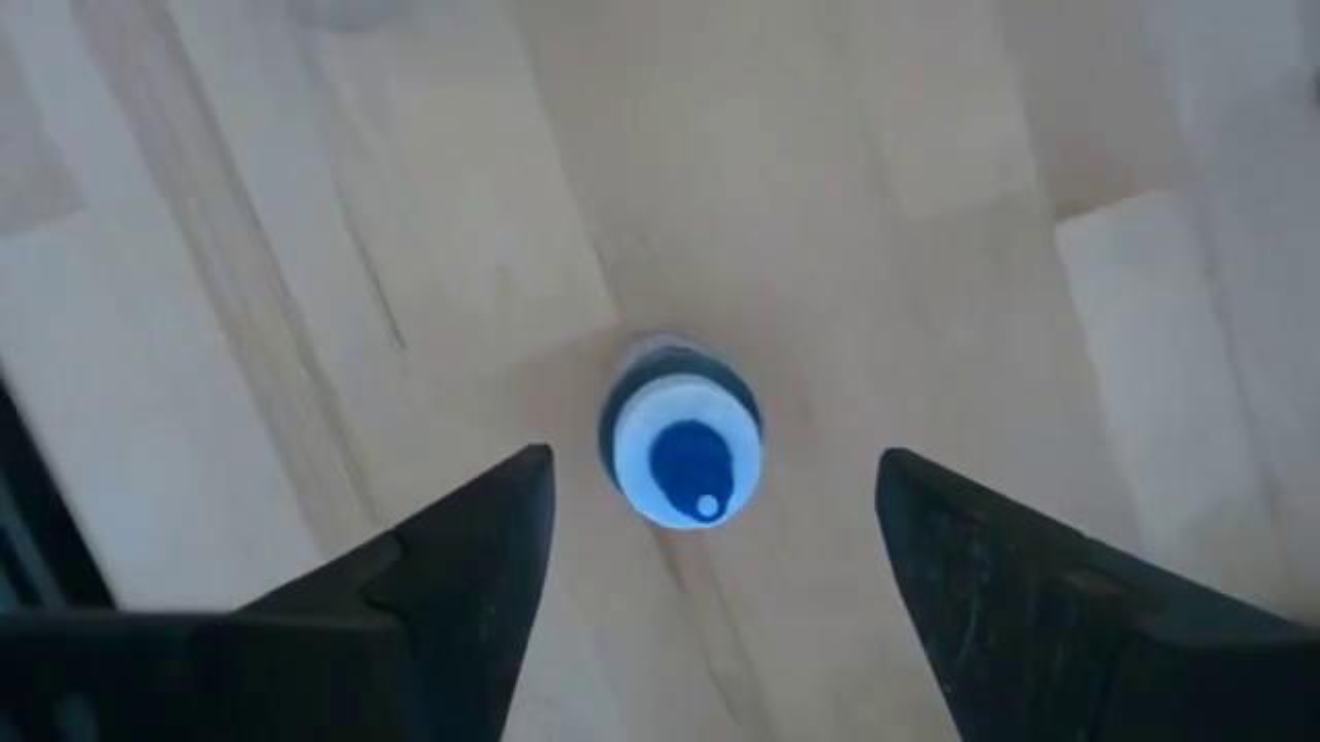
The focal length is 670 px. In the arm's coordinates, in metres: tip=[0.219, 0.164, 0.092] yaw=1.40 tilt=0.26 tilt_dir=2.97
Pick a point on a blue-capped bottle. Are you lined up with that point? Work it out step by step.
Blue-capped bottle: at (683, 458)
Spot straight below the gripper: (717, 460)
Offset right in the image ≈ -0.006 m
Offset up in the image ≈ 0.001 m
Image right, in the arm's axes = (cos(yaw), sin(yaw)) = (cos(1.40), sin(1.40)) = (0.170, 0.985)
Image up, in the arm's axes = (-sin(yaw), cos(yaw)) = (-0.985, 0.170)
Move = offset right * image right + offset up * image up = -0.006 * (0.170, 0.985) + 0.001 * (-0.985, 0.170) = (-0.002, -0.006) m
New position = tip + move = (0.219, 0.164) + (-0.002, -0.006) = (0.217, 0.158) m
Distance to move = sqrt((-0.002)^2 + (-0.006)^2) = 0.006 m
Lined up (within 0.02 m)? 0.006 < 0.02, so yes
